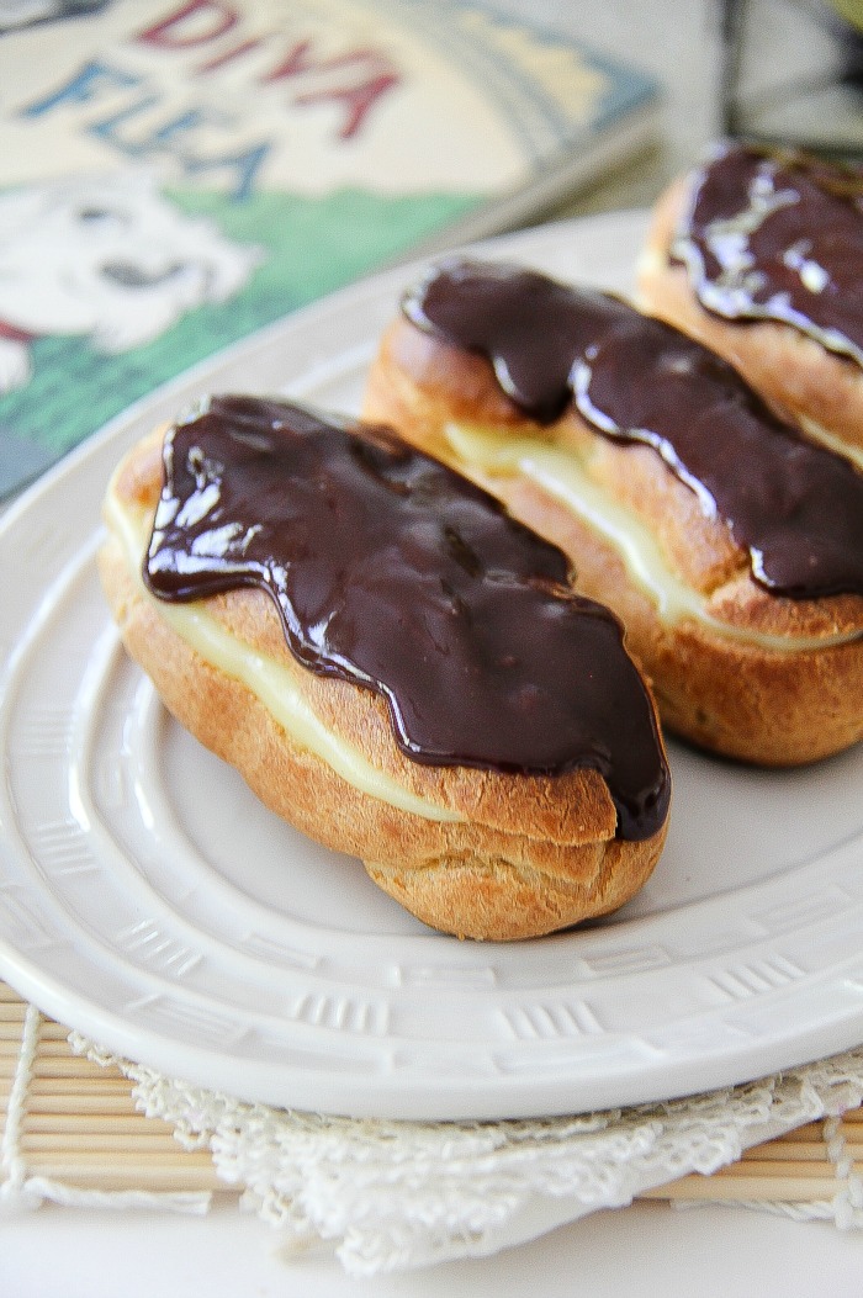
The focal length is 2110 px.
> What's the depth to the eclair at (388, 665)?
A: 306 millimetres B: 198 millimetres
A: 306 millimetres
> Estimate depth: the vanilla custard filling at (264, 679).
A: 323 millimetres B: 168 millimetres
A: 323 millimetres
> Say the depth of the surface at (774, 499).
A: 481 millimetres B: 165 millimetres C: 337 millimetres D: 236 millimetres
C: 337 millimetres
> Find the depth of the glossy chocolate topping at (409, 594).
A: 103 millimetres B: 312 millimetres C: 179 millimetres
B: 312 millimetres
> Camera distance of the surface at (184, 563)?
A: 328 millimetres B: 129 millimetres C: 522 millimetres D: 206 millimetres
A: 328 millimetres
